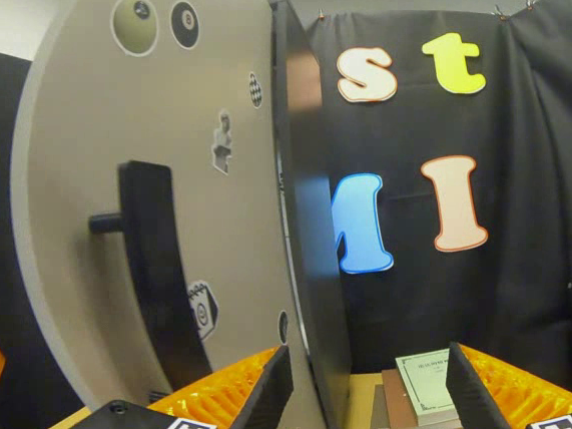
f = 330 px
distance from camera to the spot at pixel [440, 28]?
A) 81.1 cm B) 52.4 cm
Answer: A
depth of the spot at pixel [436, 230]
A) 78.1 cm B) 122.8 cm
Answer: A
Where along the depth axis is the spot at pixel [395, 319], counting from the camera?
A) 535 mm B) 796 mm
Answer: B
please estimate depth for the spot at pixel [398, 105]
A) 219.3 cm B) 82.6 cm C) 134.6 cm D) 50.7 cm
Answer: B
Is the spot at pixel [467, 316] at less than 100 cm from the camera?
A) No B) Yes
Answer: B
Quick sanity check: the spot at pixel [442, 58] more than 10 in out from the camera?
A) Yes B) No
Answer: A
